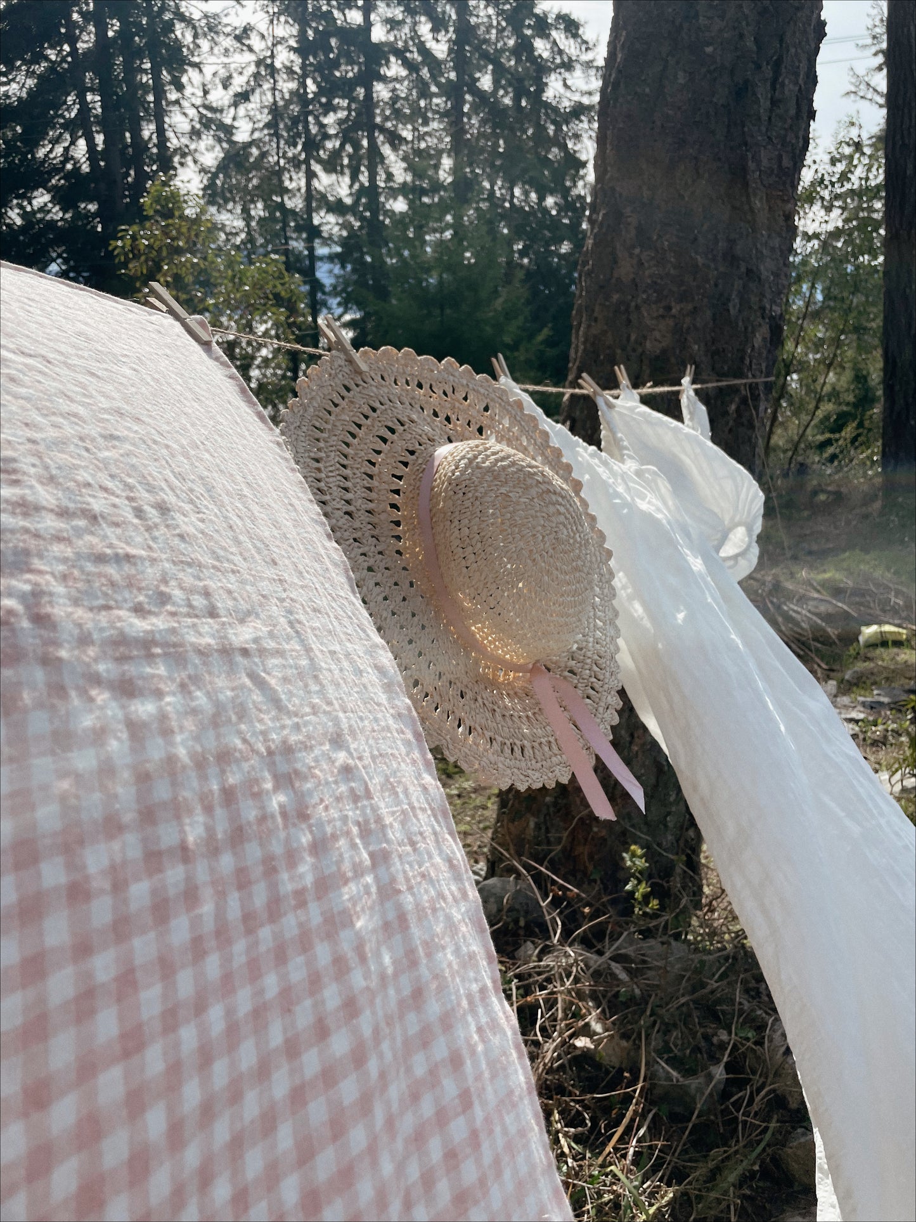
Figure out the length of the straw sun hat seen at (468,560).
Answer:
43.7 cm.
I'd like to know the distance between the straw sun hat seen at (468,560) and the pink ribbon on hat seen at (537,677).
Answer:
12.0 cm.
